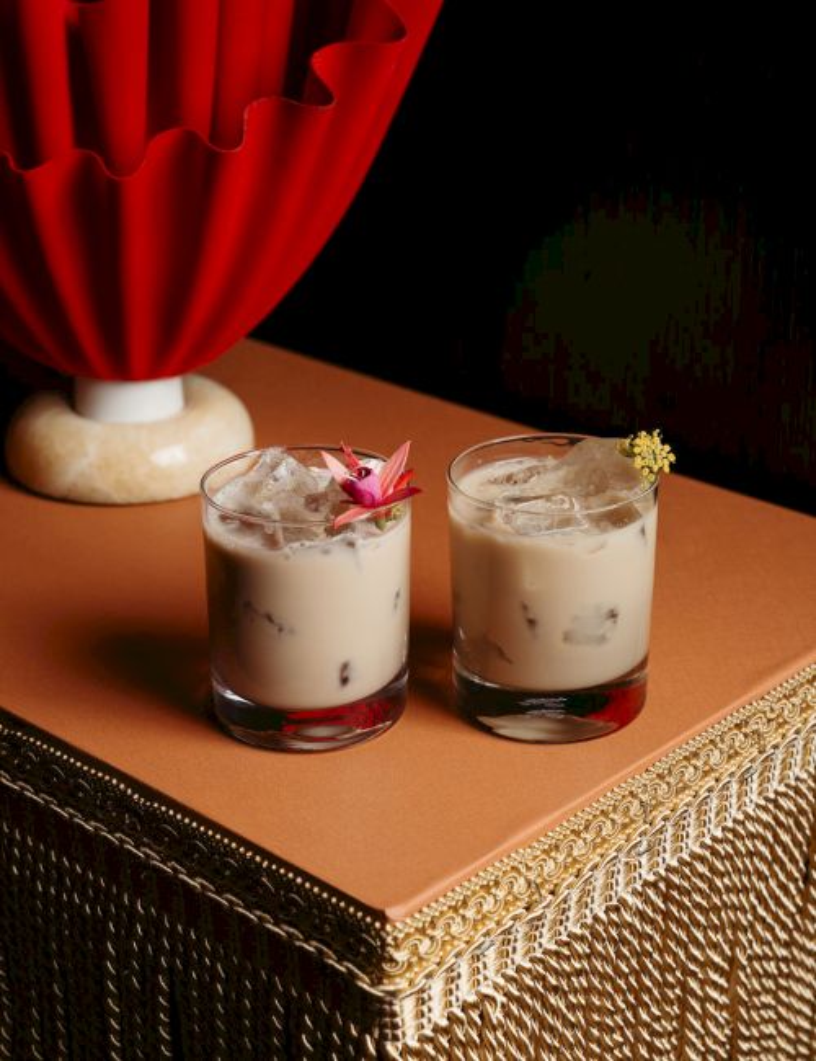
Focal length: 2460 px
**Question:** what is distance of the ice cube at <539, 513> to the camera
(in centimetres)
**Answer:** 97.5

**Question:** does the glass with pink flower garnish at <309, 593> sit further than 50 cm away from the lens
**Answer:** Yes

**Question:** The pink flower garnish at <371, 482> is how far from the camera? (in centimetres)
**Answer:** 96.7

